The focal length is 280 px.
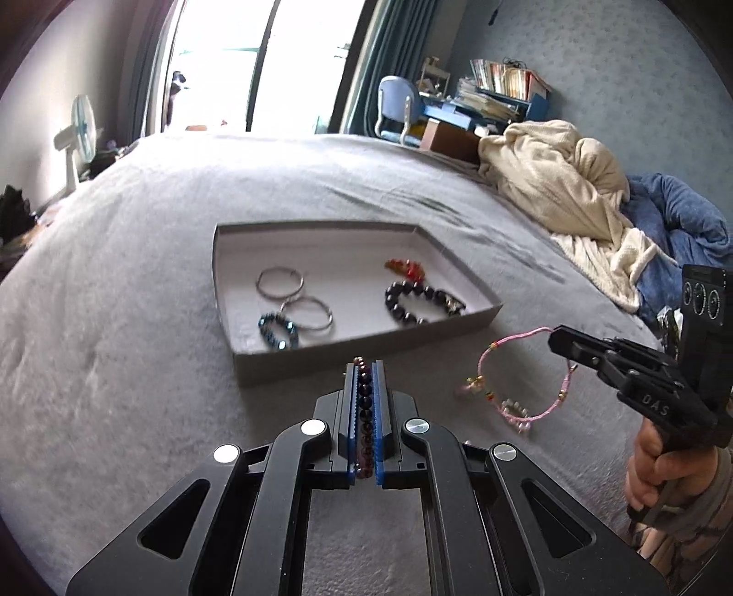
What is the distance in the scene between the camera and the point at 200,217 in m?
0.342

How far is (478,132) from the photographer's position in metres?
1.218

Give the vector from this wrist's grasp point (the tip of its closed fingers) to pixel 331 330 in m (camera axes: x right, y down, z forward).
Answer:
(-0.031, -0.010, 0.121)

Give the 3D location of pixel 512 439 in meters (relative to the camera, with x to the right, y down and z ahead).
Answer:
(0.127, 0.120, 0.202)

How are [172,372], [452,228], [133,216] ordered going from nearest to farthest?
[172,372], [133,216], [452,228]

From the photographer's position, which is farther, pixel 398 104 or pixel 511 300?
pixel 398 104

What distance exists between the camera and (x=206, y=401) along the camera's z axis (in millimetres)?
163

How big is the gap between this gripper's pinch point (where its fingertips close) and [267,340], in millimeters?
118

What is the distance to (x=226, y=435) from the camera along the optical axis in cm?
15.0

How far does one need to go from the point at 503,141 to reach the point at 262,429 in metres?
1.370

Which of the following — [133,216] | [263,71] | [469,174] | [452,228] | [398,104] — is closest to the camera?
[133,216]

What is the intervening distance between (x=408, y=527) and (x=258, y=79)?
9.306 feet

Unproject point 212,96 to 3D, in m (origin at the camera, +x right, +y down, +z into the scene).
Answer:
(-1.476, -1.977, 1.847)

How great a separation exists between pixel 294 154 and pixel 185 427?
2.473 ft

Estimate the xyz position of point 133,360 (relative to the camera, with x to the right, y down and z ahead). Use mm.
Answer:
(-182, 44, 161)

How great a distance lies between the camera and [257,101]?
1949mm

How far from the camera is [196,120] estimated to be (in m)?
1.955

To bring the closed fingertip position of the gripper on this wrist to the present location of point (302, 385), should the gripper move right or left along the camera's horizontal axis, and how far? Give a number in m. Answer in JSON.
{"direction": "left", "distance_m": 0.047}

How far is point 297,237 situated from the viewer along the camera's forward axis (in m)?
0.337

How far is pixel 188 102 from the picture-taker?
1790mm

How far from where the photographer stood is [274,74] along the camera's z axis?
182.2cm

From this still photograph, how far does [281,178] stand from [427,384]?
50.1 centimetres

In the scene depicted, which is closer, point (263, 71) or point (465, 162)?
point (465, 162)

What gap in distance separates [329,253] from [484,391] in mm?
241

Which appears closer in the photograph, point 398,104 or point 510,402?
point 510,402

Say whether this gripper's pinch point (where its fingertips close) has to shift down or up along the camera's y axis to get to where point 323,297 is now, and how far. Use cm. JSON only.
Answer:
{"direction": "up", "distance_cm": 4.1}

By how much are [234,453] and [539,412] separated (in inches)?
11.15
